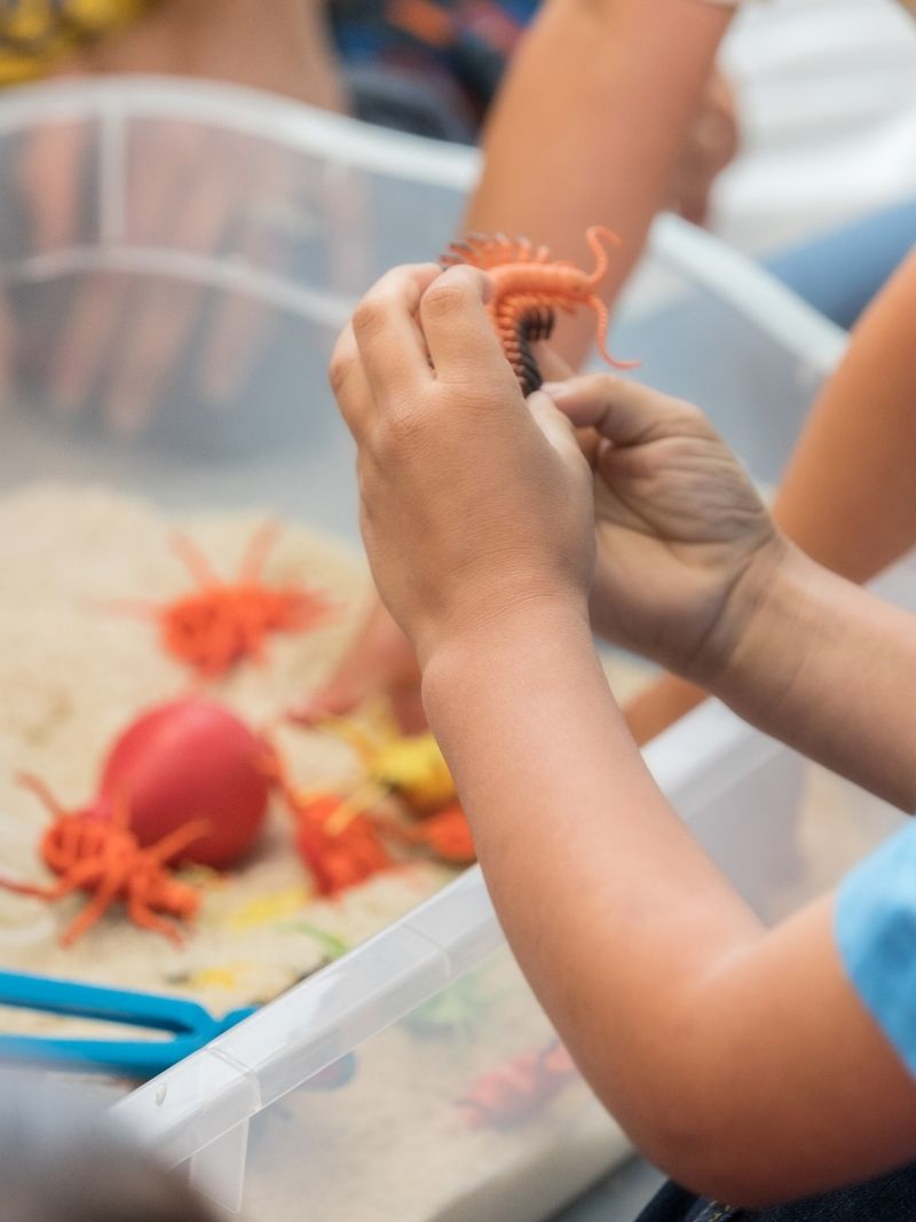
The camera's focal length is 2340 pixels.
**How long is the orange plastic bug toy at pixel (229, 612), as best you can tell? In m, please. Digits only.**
0.074

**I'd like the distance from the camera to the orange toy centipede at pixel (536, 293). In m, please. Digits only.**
0.607

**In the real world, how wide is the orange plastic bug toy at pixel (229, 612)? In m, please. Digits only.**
0.052

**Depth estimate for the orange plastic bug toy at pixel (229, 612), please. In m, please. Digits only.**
0.884

